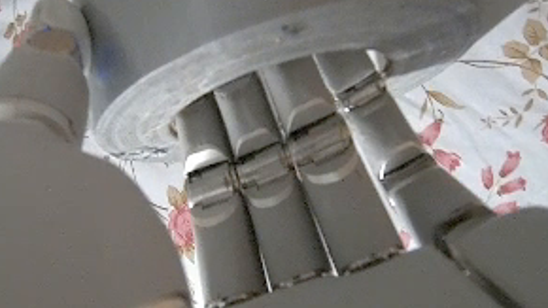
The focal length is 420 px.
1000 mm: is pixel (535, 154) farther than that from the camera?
Nope.
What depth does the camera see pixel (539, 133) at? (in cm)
42.0 cm.
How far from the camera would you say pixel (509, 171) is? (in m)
0.417 m.
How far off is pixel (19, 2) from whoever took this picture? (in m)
0.652 m.
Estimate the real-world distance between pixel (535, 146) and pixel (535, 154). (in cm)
0.7 cm.
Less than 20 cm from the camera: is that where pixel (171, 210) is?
Nope.
